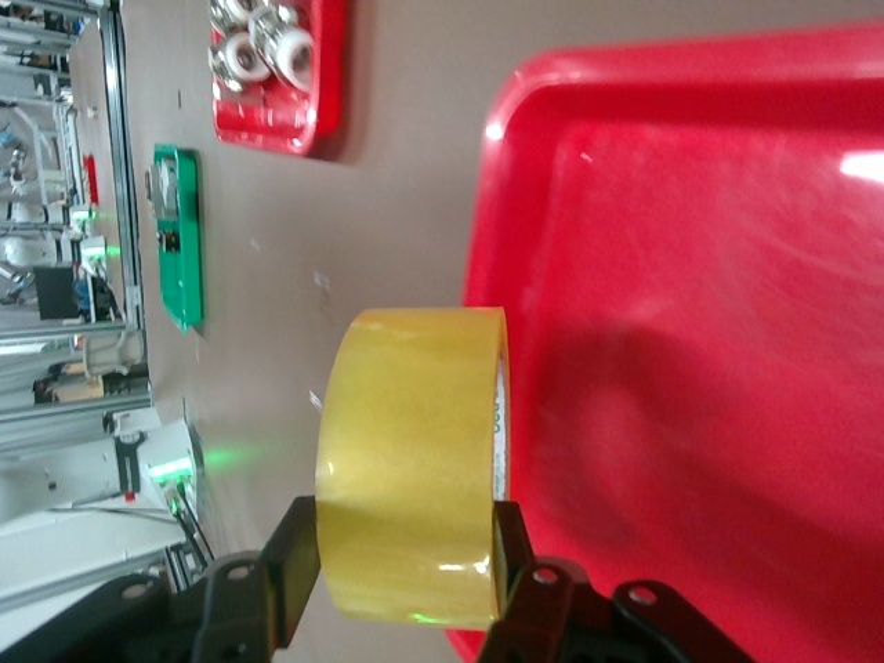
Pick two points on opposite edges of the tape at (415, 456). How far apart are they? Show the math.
Physical size ≈ 9.5 cm
Opposite edges: (412, 310), (412, 622)
Size in pixels = 622 - 310 = 312 px
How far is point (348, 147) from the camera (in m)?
0.443
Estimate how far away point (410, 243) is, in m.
0.382
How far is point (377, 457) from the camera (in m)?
0.144
